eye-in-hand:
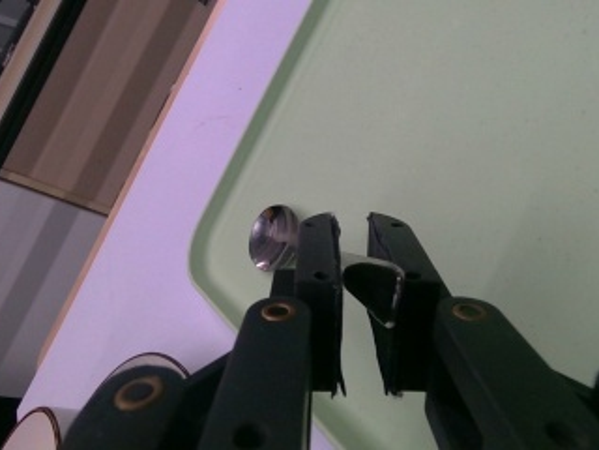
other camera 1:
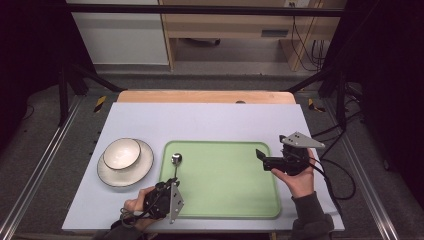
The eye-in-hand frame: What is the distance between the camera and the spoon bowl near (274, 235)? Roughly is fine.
About 21cm
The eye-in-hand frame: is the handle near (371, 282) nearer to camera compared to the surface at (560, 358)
Yes
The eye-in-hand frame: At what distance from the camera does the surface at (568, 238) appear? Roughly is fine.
About 12cm
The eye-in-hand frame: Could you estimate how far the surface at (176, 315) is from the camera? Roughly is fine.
About 27cm
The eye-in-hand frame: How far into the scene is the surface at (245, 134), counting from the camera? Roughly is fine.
About 27cm
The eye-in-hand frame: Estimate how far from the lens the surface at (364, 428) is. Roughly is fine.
About 15cm
